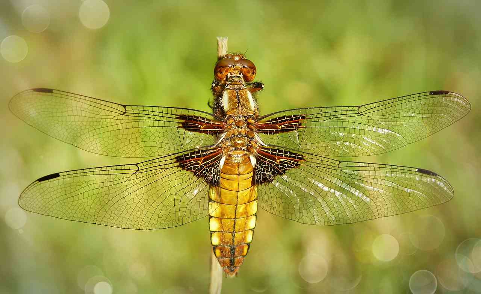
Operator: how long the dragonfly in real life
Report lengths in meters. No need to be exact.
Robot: Around 0.07 meters.
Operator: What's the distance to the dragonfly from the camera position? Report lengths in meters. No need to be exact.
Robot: Around 0.06 meters.
